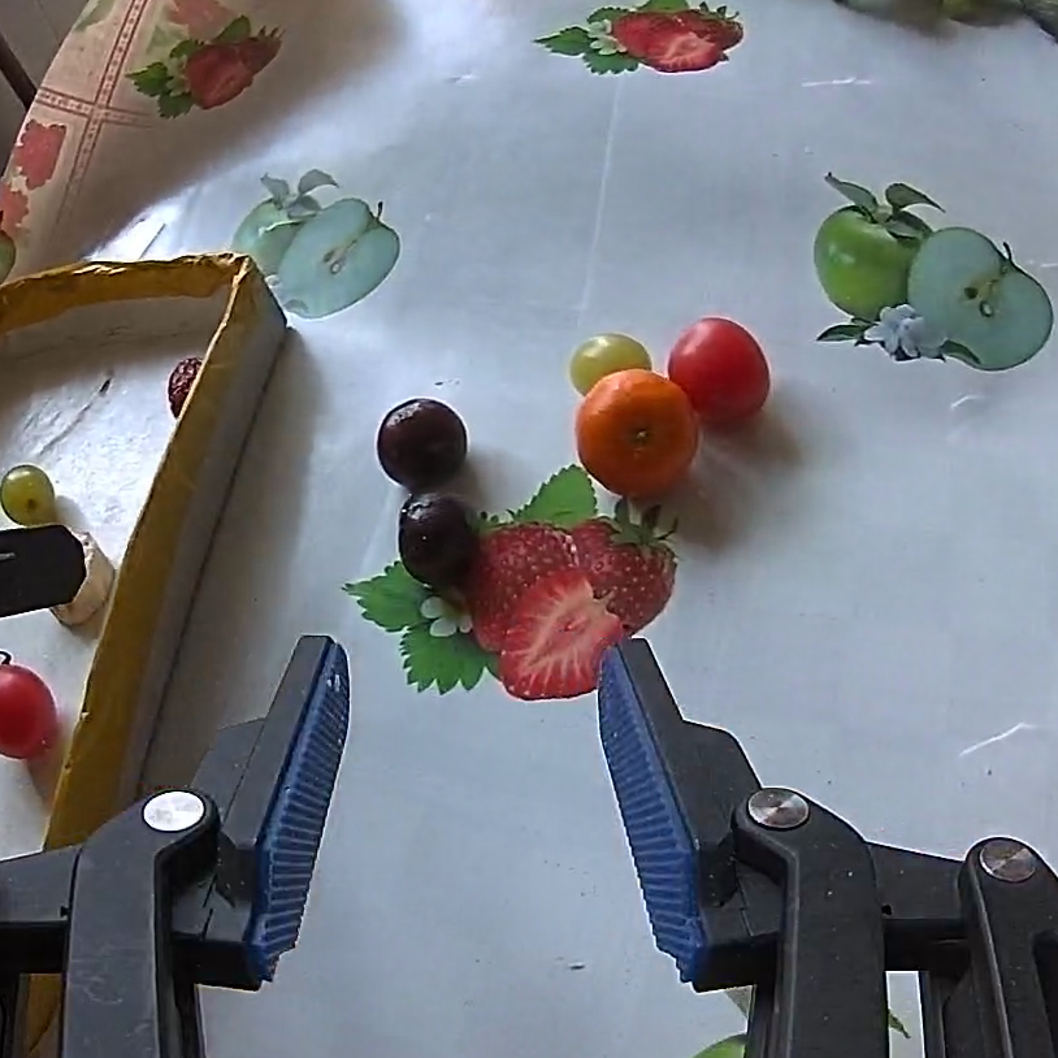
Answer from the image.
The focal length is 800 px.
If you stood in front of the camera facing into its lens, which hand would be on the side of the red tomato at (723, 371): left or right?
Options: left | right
left
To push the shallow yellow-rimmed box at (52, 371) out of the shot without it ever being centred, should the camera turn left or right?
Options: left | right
right
